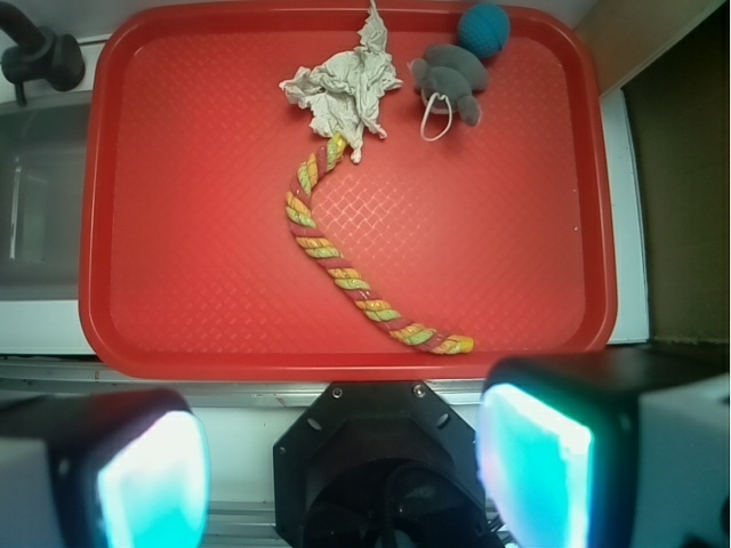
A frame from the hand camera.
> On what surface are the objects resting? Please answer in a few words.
A red plastic tray.
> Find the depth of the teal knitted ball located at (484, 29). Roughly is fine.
11 in
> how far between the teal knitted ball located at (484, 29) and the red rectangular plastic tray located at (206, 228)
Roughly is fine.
10 in
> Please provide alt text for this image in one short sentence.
A twisted multicolored rope-like item, a crumpled pale piece of material, a plush toy and a ball lie together, seen from above.
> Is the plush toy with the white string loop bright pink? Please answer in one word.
Gray.
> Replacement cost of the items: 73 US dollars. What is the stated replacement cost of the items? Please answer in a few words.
73 US dollars.
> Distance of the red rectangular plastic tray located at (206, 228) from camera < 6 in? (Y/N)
N
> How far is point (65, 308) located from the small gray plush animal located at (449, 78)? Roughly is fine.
13 in
